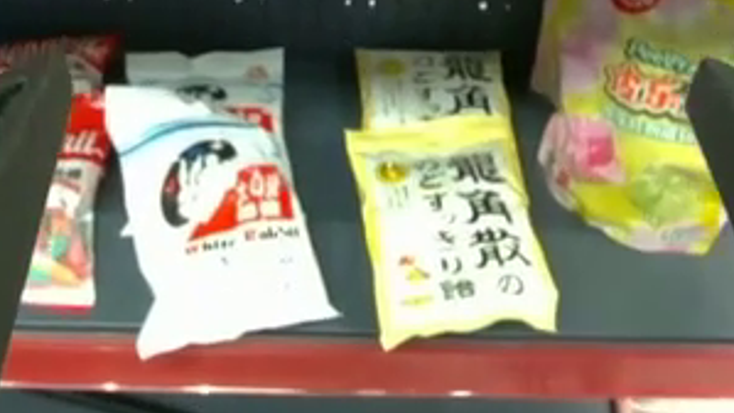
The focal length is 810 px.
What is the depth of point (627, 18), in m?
0.526
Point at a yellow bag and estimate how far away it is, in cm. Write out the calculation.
Position in the image: (460, 266)
Edge pixels: (369, 245), (529, 217)
Size in the image = sqrt((529 - 369)^2 + (245 - 217)^2) = 162 px
Actual size: about 11.4 cm
Distance from the camera = focal length * actual size / size in the image = 810 * 11.4 / 162 = 57.0 cm
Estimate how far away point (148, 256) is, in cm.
54.6
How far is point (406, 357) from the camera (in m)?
0.524
